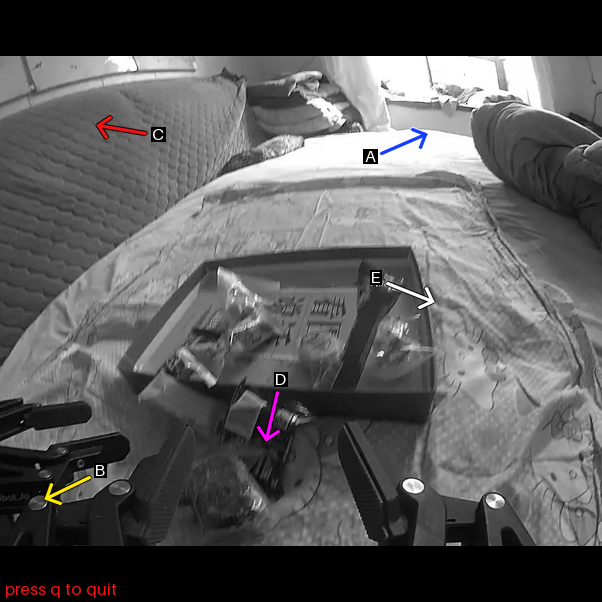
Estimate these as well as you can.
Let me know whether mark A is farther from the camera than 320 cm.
No.
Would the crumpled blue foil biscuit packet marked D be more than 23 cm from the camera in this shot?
No.
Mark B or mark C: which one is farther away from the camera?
mark C
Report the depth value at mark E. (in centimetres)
30.9
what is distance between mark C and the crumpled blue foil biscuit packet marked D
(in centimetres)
102.3
